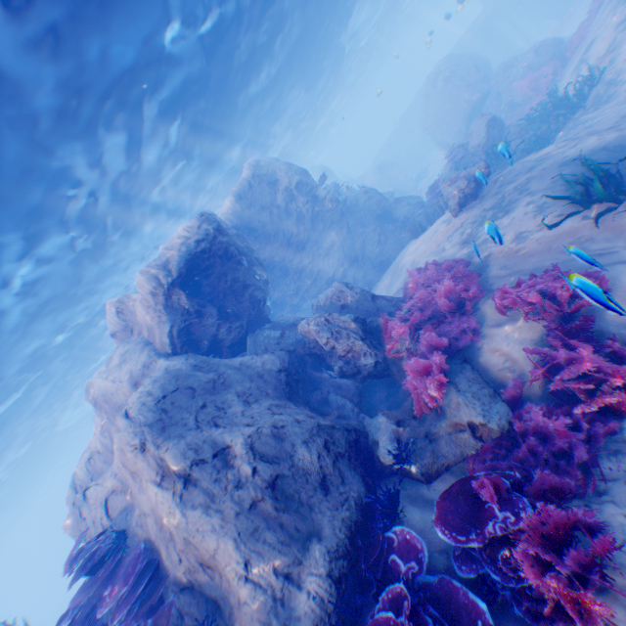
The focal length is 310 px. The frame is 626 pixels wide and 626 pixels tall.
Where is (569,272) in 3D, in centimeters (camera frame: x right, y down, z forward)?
(405, -64, 493)

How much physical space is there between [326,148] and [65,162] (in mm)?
55853

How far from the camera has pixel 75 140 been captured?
945 centimetres

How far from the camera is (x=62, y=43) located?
7270mm

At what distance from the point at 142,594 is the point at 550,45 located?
1086 inches

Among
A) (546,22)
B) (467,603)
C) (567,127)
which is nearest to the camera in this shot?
(467,603)

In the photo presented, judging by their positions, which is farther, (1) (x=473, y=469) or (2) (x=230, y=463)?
(2) (x=230, y=463)

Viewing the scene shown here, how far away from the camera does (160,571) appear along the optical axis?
5.53m

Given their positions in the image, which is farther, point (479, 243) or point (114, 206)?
point (114, 206)

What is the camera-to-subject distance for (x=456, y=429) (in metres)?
5.16

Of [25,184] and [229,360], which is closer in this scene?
[229,360]

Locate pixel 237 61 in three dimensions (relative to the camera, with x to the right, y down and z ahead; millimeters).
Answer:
(-3353, -11140, 13844)

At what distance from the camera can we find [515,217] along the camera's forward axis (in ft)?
25.3

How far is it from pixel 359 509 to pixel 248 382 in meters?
3.50

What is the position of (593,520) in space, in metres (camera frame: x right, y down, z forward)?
(2.69, 2.00, 3.01)

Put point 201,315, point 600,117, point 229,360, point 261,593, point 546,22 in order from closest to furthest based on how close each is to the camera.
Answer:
point 261,593 → point 229,360 → point 201,315 → point 600,117 → point 546,22

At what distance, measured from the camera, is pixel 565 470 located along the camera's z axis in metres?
3.84

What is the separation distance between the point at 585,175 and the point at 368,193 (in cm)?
1095

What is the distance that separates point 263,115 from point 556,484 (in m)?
23.8

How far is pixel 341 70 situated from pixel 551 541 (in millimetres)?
37015

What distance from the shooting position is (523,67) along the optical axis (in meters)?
18.0

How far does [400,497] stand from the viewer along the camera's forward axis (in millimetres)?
5102

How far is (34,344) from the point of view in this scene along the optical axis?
52.1 feet
